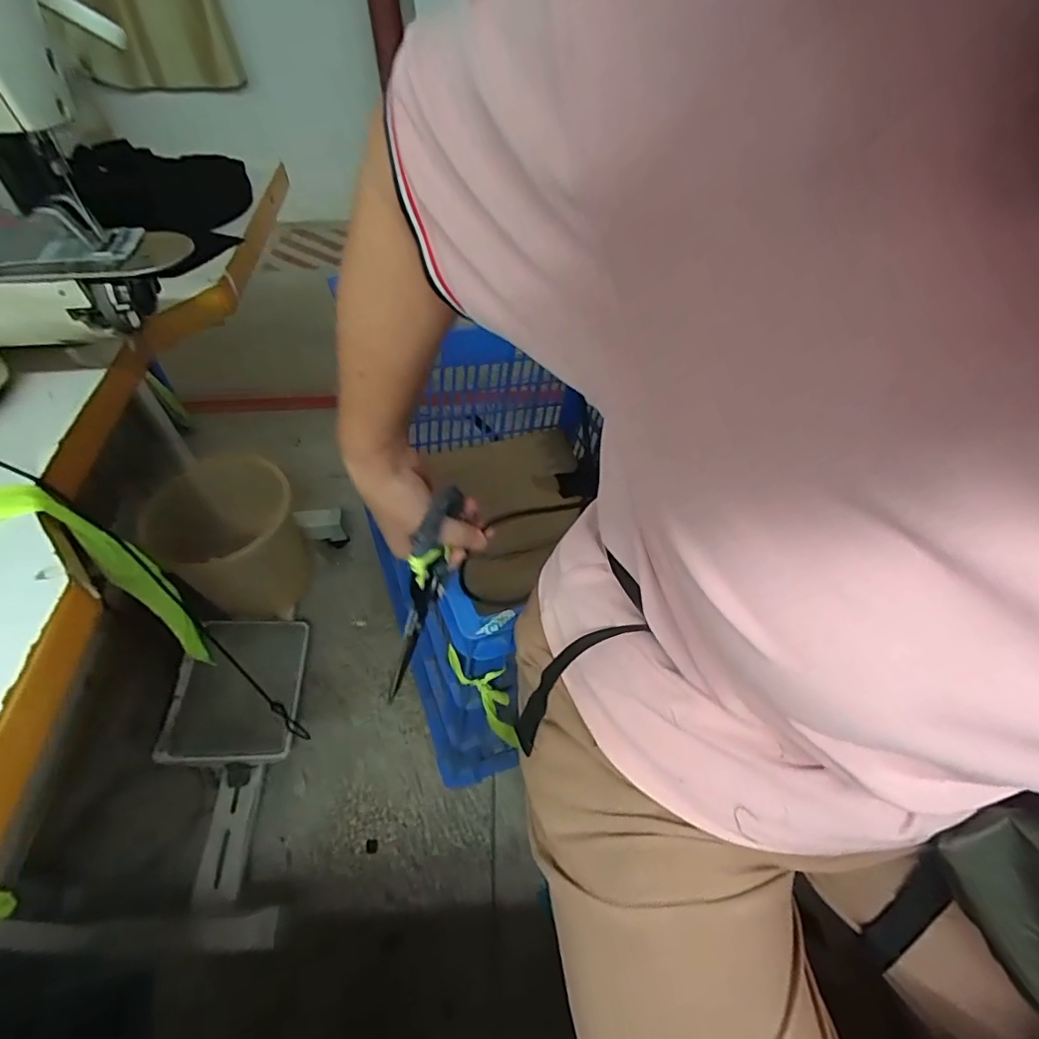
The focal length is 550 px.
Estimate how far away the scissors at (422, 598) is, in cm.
46.5
